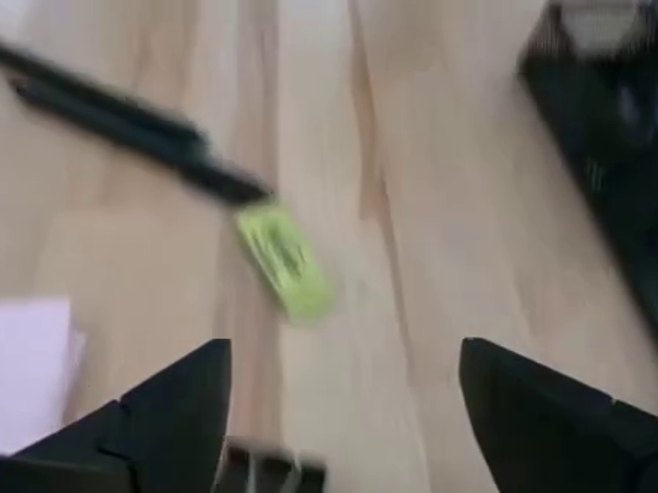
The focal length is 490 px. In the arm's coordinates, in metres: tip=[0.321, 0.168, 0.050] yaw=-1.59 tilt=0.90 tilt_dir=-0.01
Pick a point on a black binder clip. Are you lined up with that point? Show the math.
Black binder clip: at (263, 484)
Spot straight below the gripper: (330, 428)
Error right in the picture ≈ -0.021 m
Error up in the picture ≈ -0.019 m
Picture right, in the arm's axes = (cos(yaw), sin(yaw)) = (cos(-1.59), sin(-1.59)) = (-0.019, -1.000)
Picture up, in the arm's axes = (-sin(yaw), cos(yaw)) = (1.000, -0.019)
Move = error right · picture right + error up · picture up = -0.021 · (-0.019, -1.000) + (-0.019) · (1.000, -0.019) = (-0.019, 0.021) m
Target = tip + move = (0.321, 0.168) + (-0.019, 0.021) = (0.302, 0.189) m
Length of the move = √((-0.019)² + 0.021²) = 0.028 m
Lined up (within 0.02 m)? 0.028 ≥ 0.02, so no
